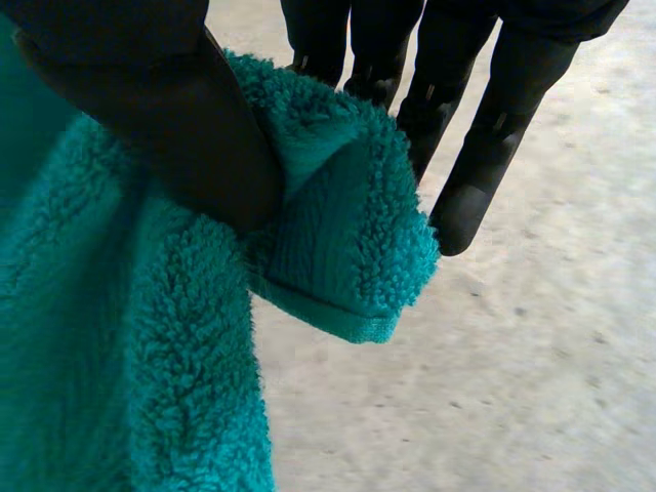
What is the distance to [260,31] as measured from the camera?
0.68 meters

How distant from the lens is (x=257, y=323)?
0.55 m

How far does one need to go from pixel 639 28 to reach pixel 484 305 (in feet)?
1.81

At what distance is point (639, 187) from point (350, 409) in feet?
1.74

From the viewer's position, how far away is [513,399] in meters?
0.52

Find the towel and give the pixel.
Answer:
[154,349]

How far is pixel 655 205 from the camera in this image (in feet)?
1.91

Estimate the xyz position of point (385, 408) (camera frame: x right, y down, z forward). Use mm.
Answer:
(79, 212, 515)

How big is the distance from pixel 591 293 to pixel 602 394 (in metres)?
0.13

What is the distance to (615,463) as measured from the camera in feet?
1.61

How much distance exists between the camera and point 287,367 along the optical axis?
1.743 ft

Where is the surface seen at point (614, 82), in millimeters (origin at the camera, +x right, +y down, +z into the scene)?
(464, -257, 640)

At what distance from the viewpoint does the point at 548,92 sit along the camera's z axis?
2.091ft

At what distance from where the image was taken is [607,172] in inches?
23.57

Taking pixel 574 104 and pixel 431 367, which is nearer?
pixel 431 367

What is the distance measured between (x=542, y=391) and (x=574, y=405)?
1.65 inches

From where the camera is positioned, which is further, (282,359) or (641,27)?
(641,27)

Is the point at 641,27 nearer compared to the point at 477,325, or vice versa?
the point at 477,325
